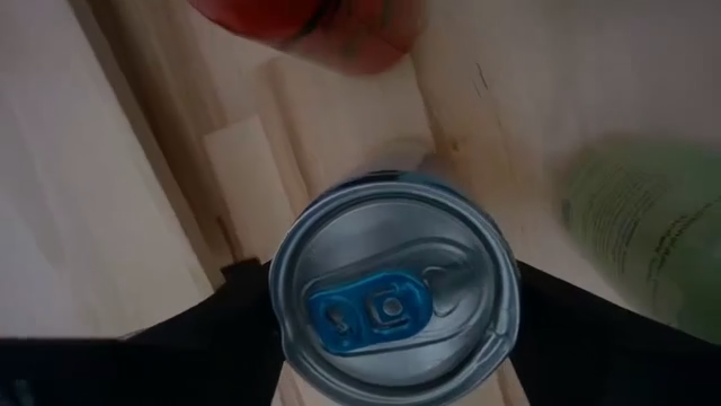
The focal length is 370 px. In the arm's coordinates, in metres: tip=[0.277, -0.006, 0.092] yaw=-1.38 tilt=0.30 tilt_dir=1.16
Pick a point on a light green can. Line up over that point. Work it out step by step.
Light green can: at (642, 190)
Spot straight below the gripper: (396, 270)
Offset right in the image: about 0.075 m
Offset up in the image: about 0.023 m
Image right, in the arm's axes = (cos(yaw), sin(yaw)) = (cos(-1.38), sin(-1.38)) = (0.190, -0.982)
Image up, in the arm's axes = (-sin(yaw), cos(yaw)) = (0.982, 0.190)
Move = offset right * image right + offset up * image up = 0.075 * (0.190, -0.982) + 0.023 * (0.982, 0.190) = (0.037, -0.069) m
New position = tip + move = (0.277, -0.006) + (0.037, -0.069) = (0.314, -0.075) m
Distance to move = sqrt(0.037^2 + (-0.069)^2) = 0.078 m
Lined up before the move (within 0.02 m)? 0.078 >= 0.02, so no
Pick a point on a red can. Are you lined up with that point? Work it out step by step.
Red can: at (352, 34)
Spot straight below the gripper: (396, 270)
Offset right in the image: about -0.019 m
Offset up in the image: about 0.073 m
Image right, in the arm's axes = (cos(yaw), sin(yaw)) = (cos(-1.38), sin(-1.38)) = (0.190, -0.982)
Image up, in the arm's axes = (-sin(yaw), cos(yaw)) = (0.982, 0.190)
Move = offset right * image right + offset up * image up = -0.019 * (0.190, -0.982) + 0.073 * (0.982, 0.190) = (0.068, 0.033) m
New position = tip + move = (0.277, -0.006) + (0.068, 0.033) = (0.345, 0.027) m
Distance to move = sqrt(0.068^2 + 0.033^2) = 0.076 m
Lined up (within 0.02 m)? 0.076 >= 0.02, so no
